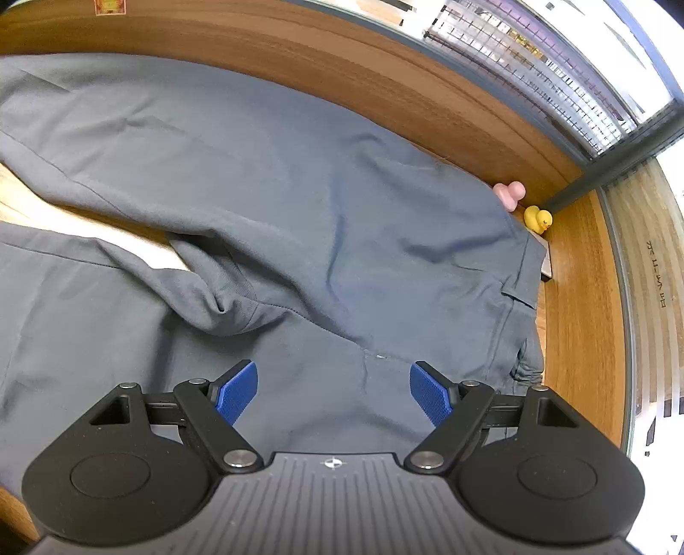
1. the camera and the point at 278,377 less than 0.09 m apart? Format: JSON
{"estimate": false}
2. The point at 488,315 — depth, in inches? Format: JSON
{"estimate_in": 12.3}
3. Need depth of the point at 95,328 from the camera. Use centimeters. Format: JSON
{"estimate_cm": 19.3}
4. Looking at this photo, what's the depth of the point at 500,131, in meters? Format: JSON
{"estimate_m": 0.343}
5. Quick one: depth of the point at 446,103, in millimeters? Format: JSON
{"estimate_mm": 332}
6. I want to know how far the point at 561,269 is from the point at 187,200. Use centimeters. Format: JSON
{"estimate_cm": 48.2}
